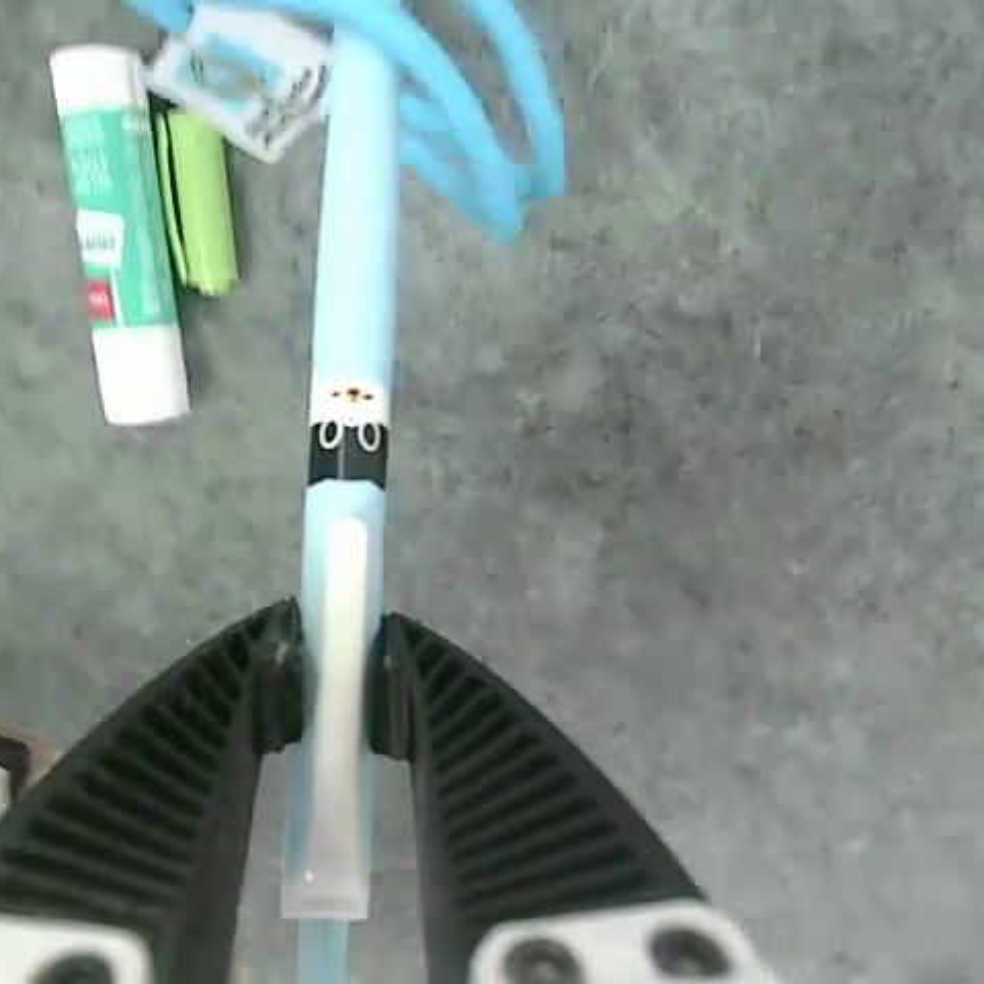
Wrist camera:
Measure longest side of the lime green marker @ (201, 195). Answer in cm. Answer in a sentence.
My estimate is 4.2 centimeters.

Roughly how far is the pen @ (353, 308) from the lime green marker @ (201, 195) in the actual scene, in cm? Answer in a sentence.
I get 10.0 centimeters.

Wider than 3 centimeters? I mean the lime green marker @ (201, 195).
No

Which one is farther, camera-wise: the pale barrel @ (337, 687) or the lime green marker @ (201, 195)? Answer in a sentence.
The lime green marker is farther.

